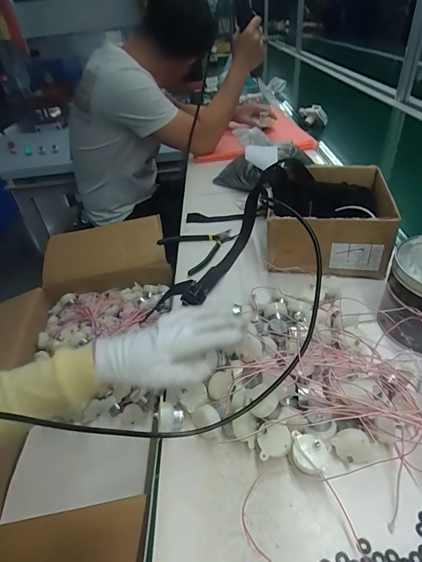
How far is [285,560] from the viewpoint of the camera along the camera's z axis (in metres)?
0.280

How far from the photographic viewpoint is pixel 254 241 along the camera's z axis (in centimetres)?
65.1

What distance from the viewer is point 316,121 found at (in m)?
1.179

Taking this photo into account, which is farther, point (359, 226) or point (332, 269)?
point (332, 269)

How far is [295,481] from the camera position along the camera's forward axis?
324 millimetres

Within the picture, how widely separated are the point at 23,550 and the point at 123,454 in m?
0.165

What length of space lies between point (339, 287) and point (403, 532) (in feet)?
0.963

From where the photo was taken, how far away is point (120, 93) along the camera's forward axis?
2.684 feet

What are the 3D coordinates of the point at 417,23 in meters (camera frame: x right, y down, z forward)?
(0.739, -0.920, 1.229)

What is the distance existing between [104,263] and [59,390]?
48.7 centimetres

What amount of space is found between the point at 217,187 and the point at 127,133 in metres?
0.288

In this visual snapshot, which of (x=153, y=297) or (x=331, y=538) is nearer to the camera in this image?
(x=331, y=538)

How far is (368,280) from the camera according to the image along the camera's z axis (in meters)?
0.544

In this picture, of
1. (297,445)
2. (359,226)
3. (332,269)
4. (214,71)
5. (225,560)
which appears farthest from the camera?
(214,71)

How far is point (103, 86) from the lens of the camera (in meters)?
0.814

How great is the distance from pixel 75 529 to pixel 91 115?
0.880 metres

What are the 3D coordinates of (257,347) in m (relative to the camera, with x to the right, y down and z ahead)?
(0.055, 0.079, 0.404)

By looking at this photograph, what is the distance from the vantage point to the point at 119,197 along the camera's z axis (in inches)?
42.15

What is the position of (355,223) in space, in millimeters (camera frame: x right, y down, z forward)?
(205, -81, 485)

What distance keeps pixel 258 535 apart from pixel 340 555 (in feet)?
0.217

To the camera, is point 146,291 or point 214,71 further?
point 214,71

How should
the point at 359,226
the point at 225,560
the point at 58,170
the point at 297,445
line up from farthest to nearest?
the point at 58,170 → the point at 359,226 → the point at 297,445 → the point at 225,560

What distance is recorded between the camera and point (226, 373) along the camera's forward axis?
15.47 inches
